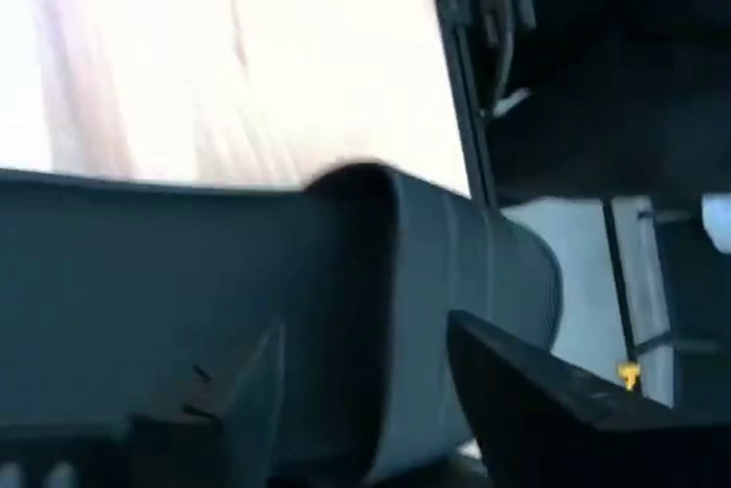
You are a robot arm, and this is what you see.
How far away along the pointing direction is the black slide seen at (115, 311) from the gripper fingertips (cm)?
2.9 cm
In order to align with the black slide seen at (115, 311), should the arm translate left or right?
Left
